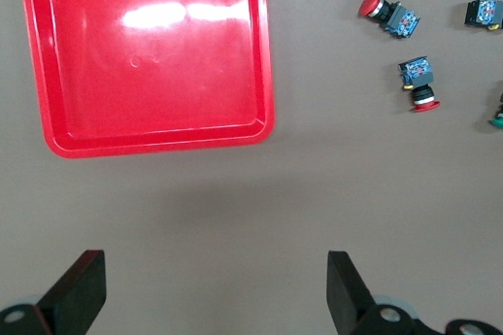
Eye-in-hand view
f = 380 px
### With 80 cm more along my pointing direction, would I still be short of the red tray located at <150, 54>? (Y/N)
N

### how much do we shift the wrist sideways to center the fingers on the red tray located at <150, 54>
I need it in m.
0.122 to the left

